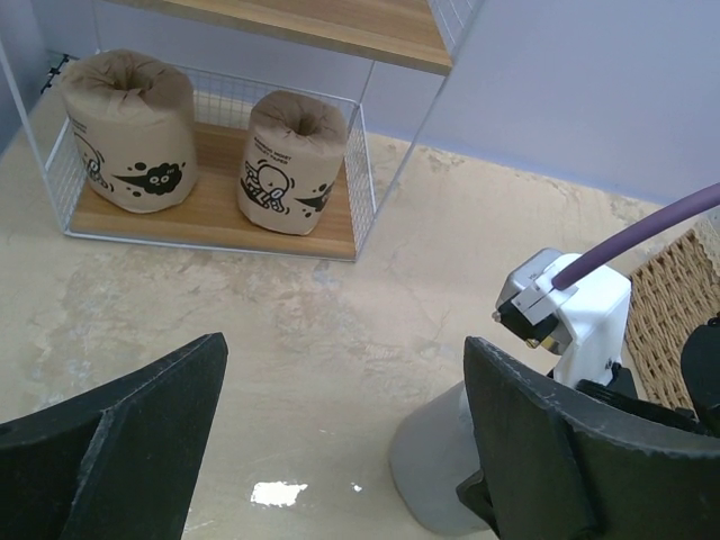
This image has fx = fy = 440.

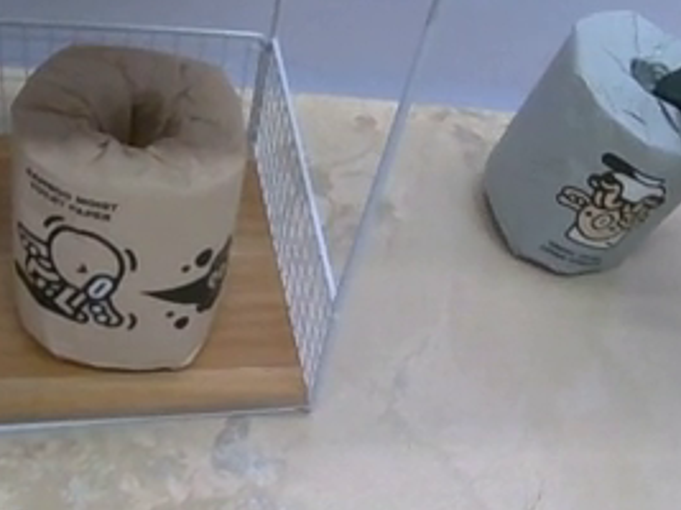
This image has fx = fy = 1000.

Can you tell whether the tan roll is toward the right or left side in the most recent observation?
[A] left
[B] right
A
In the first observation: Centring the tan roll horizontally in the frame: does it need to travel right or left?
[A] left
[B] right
B
